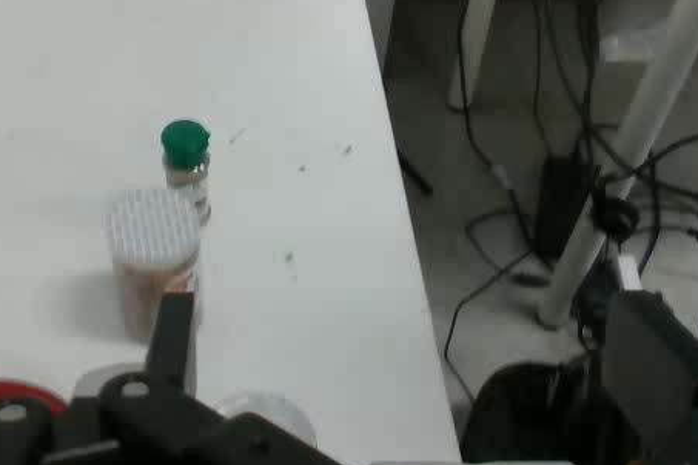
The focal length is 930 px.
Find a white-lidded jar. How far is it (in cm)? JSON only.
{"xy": [153, 222], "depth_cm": 64.1}
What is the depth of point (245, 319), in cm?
73.2
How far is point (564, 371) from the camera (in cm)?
108.8
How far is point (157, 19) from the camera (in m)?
0.953
